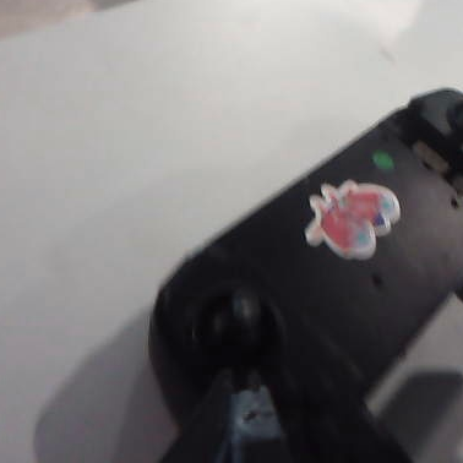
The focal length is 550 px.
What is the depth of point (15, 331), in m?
0.199
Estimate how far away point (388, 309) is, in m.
0.217
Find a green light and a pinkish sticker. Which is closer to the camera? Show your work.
Green light: at (382, 159), depth ≈ 26.6 cm
Pinkish sticker: at (355, 212), depth ≈ 24.1 cm
Compare the depths: 24.1 < 26.6
Answer: pinkish sticker
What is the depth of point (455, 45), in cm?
39.7
